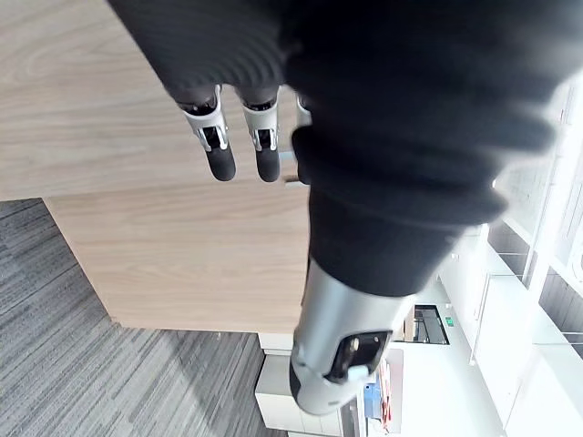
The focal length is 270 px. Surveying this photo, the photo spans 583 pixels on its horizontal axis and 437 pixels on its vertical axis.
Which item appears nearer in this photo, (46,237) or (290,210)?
(290,210)

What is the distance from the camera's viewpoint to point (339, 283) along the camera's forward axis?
10.7cm

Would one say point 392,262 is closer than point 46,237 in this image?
Yes

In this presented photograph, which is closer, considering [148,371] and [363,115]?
[363,115]

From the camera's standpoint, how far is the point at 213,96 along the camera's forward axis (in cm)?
11.4

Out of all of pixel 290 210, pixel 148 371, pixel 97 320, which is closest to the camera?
pixel 290 210

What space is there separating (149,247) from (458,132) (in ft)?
2.473

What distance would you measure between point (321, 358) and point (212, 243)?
0.555m

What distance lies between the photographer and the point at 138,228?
661 millimetres

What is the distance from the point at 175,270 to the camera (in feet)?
2.320

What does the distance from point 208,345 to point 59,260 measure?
2.590ft

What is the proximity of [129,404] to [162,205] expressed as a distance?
0.716 meters

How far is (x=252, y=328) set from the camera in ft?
2.465

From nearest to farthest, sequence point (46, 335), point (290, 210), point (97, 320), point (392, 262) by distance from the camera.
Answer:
point (392, 262) < point (290, 210) < point (46, 335) < point (97, 320)

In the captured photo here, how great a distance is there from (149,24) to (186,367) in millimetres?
1331

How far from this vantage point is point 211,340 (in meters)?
1.351

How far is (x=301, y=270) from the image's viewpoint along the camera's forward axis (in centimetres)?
62.7

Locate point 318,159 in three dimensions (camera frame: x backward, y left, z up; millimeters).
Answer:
(-72, -5, 17)

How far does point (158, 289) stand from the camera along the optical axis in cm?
75.4

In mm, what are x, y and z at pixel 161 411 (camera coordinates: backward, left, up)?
(-1004, 500, -676)

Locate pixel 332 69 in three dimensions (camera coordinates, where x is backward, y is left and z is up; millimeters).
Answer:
(-47, -6, 26)

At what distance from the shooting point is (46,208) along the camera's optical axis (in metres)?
0.680

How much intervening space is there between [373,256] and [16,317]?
0.867m
